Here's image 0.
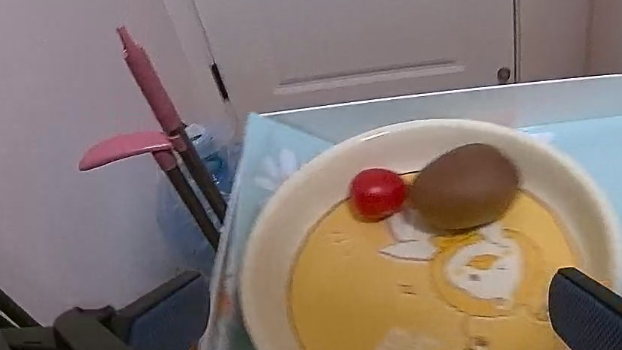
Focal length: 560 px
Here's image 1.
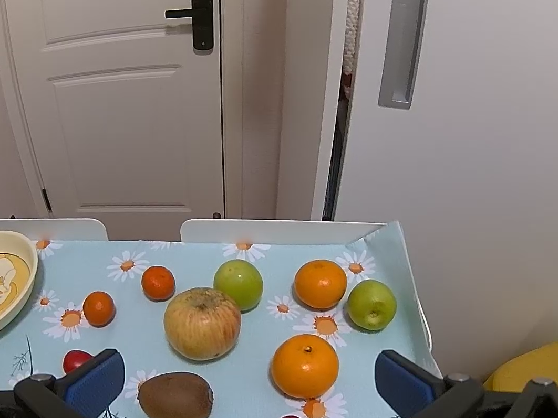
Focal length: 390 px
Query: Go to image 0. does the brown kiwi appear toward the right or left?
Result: Right
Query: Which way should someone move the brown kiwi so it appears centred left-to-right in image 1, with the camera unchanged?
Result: Right
